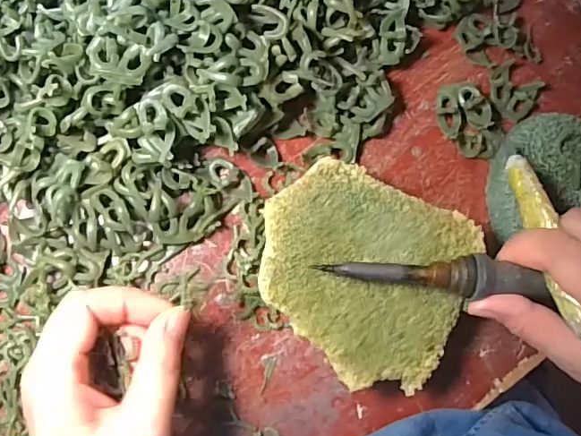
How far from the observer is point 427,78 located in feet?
1.10

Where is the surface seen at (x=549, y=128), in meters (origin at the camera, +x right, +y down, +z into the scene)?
(0.165, -0.056, 0.318)

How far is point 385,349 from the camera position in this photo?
273mm

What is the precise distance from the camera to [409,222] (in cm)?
28.0

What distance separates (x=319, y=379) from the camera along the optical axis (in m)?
0.31

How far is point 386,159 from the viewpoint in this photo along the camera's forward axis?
326mm

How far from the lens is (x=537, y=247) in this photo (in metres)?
0.24

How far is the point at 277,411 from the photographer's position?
0.30m

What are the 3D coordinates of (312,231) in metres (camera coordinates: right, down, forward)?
(0.011, 0.007, 0.274)

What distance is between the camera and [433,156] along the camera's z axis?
0.33 meters

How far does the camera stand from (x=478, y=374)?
32.2cm

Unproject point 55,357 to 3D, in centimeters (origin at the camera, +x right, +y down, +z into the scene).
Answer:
(-9.9, 6.0, 21.5)
